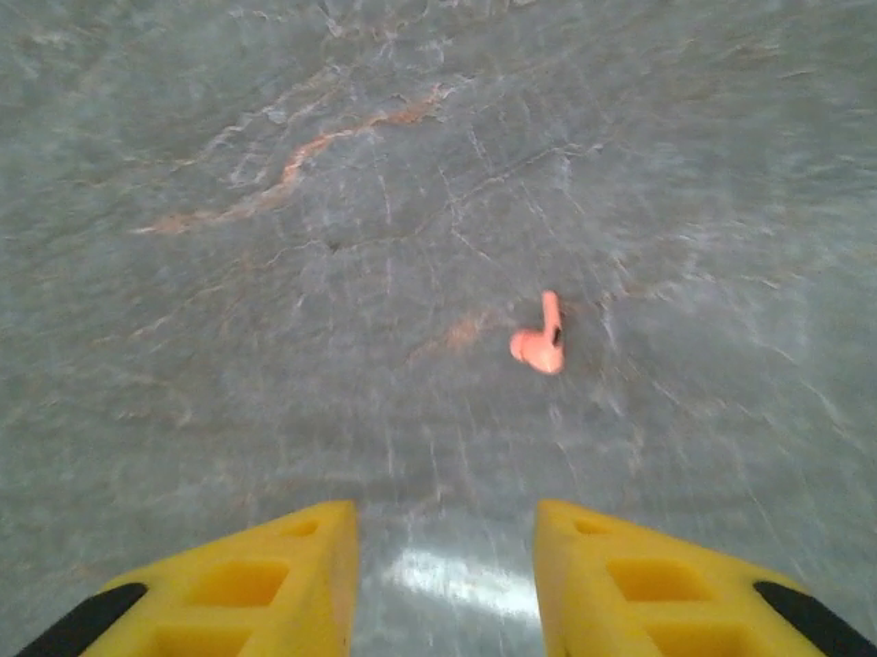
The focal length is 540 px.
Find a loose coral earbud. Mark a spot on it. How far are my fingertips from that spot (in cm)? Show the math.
Where the fingertips would meet: at (446, 525), depth ≈ 9.3 cm
Loose coral earbud: at (540, 342), depth ≈ 21.5 cm
Forward = object depth - fingertip depth = 21.5 - 9.3 = 12.2 cm
Right of the fingertips ≈ 3.8 cm
Down from the fingertips ≈ -2.8 cm
Straight-line distance = √(forward² + right² + down²) = √(12.2² + 3.8² + (-2.8)²) = 13.1 cm
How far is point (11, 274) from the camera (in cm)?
30.9
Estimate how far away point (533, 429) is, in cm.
23.0
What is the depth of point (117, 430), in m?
0.294
